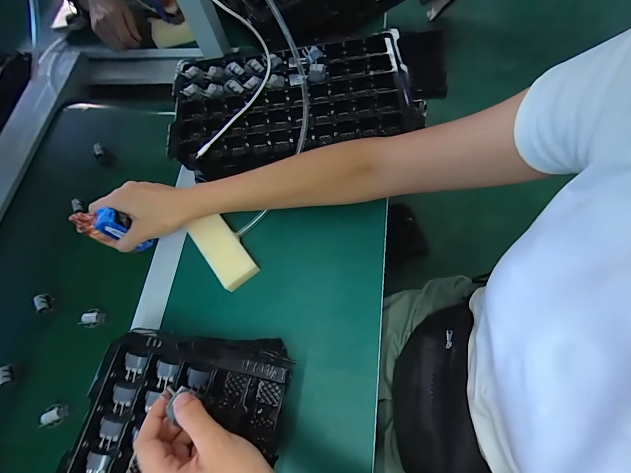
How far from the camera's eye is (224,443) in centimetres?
25.9

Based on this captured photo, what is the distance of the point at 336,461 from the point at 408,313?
0.24m

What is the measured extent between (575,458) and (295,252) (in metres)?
0.34

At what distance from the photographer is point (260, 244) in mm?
460

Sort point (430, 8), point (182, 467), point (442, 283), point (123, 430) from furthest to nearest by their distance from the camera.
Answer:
point (430, 8)
point (442, 283)
point (123, 430)
point (182, 467)

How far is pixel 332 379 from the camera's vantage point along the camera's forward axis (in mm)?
387

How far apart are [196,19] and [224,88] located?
12.6cm

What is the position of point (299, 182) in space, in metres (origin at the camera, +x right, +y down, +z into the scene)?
(-0.019, -0.065, 0.390)

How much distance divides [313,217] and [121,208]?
0.25 metres

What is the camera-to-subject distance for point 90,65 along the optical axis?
27.93 inches

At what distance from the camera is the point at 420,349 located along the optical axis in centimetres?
47.6

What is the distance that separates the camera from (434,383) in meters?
0.43

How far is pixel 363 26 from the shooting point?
60.8 centimetres

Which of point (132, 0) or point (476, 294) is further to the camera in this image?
point (132, 0)

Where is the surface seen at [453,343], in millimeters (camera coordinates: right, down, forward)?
(186, 145, 433)

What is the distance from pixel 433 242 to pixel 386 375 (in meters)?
0.70

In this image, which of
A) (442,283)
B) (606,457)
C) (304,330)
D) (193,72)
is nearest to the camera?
(606,457)

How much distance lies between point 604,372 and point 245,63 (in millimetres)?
565

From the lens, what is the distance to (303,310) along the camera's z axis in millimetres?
429

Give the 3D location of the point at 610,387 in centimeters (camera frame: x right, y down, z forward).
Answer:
(16.8, 8.6, 18.2)

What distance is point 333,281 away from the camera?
17.23 inches

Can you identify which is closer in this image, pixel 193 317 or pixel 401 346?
pixel 193 317

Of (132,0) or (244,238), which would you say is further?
(132,0)
